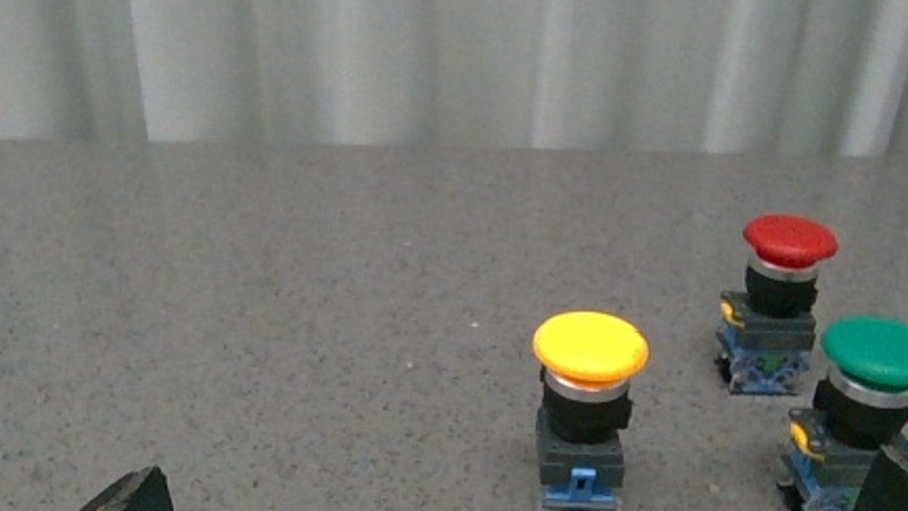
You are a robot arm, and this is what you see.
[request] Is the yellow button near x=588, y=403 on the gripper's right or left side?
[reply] Right
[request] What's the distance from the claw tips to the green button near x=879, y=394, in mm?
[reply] 222 mm
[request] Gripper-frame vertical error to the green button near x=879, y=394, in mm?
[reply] 94 mm down
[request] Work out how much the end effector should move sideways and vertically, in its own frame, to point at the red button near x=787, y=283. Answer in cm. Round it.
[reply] 14 cm right and 10 cm down
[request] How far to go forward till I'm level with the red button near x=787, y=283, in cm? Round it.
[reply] 23 cm
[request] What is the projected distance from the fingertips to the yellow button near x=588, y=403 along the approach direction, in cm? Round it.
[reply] 15 cm
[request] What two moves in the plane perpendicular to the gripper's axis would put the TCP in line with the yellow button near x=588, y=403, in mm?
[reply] 45 mm right and 98 mm down
